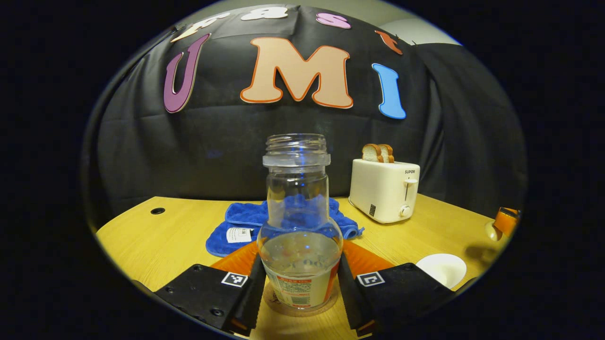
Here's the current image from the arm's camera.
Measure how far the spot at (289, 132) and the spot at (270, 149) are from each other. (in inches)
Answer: Straight line: 13in.
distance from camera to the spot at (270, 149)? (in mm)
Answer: About 83mm.
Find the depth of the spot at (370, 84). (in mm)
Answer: It's roughly 401mm from the lens.
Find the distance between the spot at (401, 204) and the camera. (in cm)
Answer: The depth is 28cm.
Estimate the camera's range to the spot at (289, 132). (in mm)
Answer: It's about 397mm away.
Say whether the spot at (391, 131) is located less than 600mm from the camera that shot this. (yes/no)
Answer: yes
